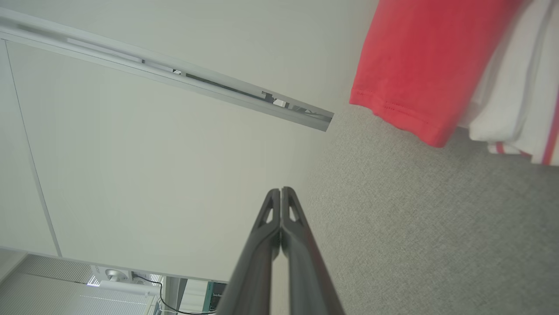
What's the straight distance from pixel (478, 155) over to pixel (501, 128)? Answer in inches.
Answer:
0.9 in
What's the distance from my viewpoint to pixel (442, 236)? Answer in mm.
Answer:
161 mm
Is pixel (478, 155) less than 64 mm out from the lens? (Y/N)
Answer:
N
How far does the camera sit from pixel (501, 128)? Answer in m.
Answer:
0.133 m
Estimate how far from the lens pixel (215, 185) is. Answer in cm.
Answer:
87.6 cm
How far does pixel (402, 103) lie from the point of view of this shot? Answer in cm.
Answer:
18.9 cm
